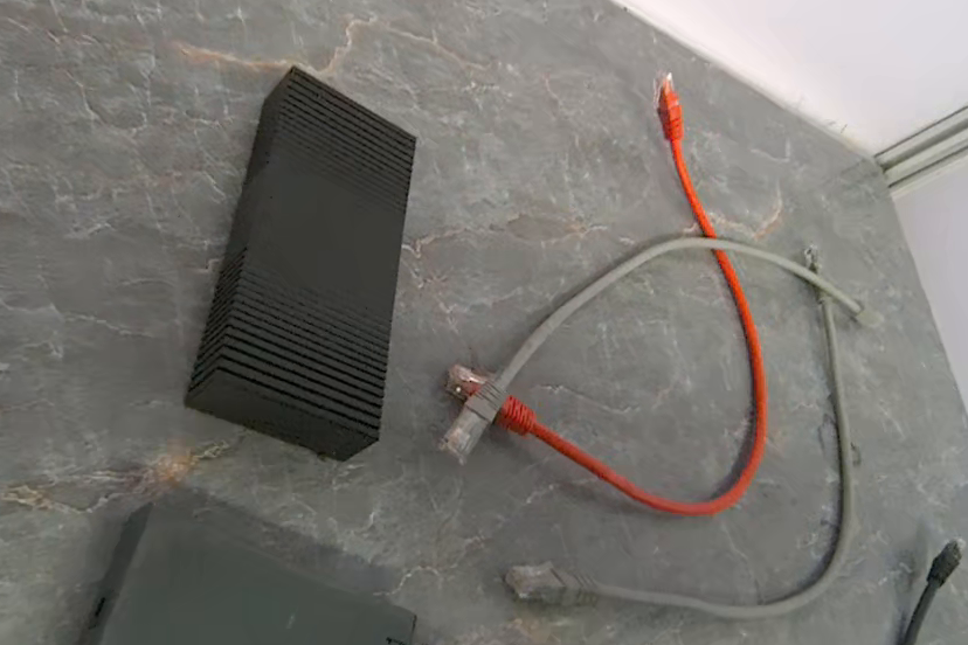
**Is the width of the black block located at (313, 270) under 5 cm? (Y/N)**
N

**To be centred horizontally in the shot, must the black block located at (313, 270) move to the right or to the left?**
right

